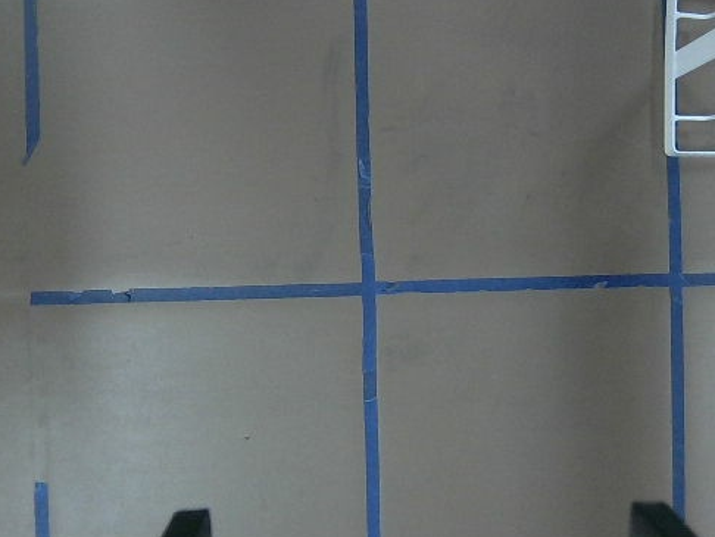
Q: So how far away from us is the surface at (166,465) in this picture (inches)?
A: I'd say 20.2 in.
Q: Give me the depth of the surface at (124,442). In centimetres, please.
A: Around 51.2 cm.
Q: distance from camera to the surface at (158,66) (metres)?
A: Approximately 0.507 m.
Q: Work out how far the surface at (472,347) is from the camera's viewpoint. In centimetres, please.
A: About 52.2 cm from the camera.
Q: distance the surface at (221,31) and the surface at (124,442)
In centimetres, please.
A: 31.4 cm or so.
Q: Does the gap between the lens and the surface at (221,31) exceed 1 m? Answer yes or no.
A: No.
